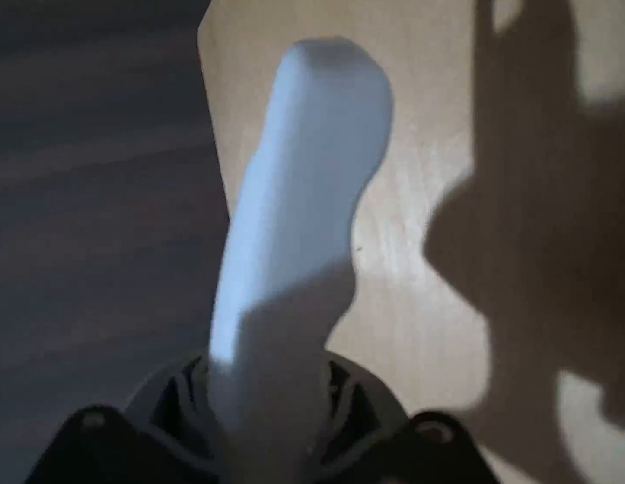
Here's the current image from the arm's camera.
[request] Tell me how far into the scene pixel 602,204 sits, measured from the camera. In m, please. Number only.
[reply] 0.075
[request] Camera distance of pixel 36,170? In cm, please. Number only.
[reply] 86.0
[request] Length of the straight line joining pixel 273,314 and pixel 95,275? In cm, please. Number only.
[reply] 105.6
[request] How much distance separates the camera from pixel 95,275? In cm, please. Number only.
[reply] 99.2
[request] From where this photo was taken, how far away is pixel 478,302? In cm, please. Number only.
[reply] 11.4
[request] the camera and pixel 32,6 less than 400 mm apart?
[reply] no
